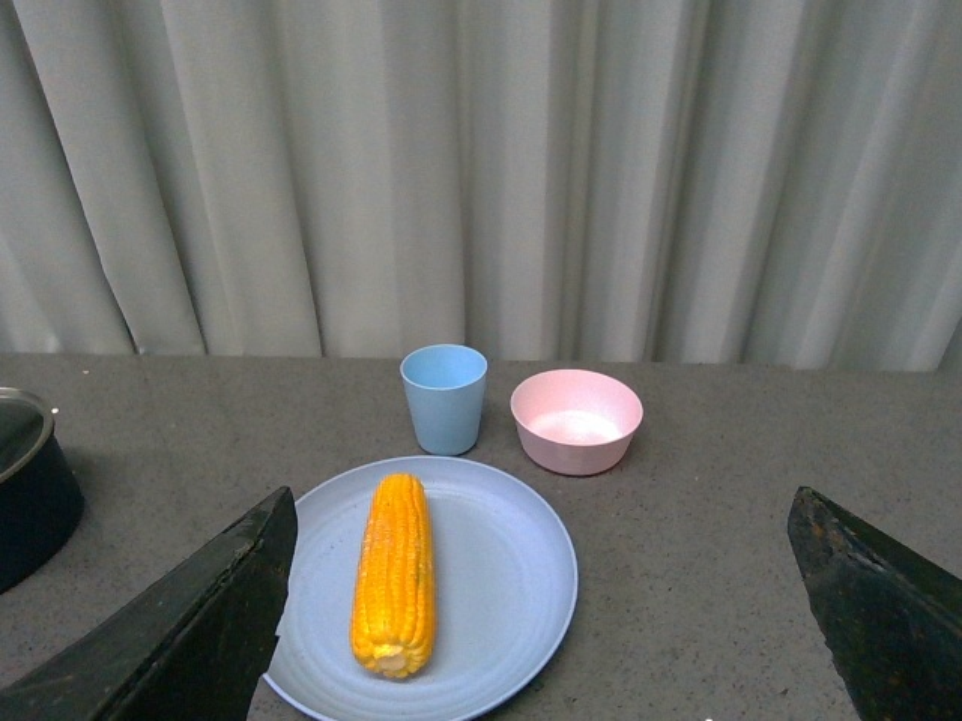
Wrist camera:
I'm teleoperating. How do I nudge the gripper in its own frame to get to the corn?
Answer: 0.060 meters to the left, then 0.230 meters down, then 0.153 meters forward
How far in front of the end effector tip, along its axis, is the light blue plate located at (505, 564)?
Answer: 0.230 meters
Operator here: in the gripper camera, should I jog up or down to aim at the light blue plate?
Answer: Down
